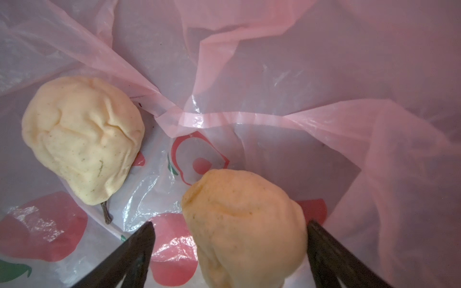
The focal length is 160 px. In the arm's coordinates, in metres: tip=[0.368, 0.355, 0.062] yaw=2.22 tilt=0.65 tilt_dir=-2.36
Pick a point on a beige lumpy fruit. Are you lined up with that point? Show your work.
Beige lumpy fruit: at (245, 222)
Going straight down, the gripper lands at: (225, 232)
Offset right in the picture ≈ 0.012 m
Offset up in the picture ≈ 0.007 m
Picture right, in the arm's axes = (cos(yaw), sin(yaw)) = (cos(2.22), sin(2.22)) = (-0.605, 0.797)
Picture up, in the arm's axes = (-sin(yaw), cos(yaw)) = (-0.797, -0.605)
Move = offset right × picture right + offset up × picture up = 0.012 × (-0.605, 0.797) + 0.007 × (-0.797, -0.605) = (-0.013, 0.005) m
Goal = tip + move = (0.368, 0.355) + (-0.013, 0.005) = (0.355, 0.360) m
Distance to move = √((-0.013)² + 0.005²) = 0.014 m
Lined up (within 0.02 m)? 0.014 < 0.02, so yes
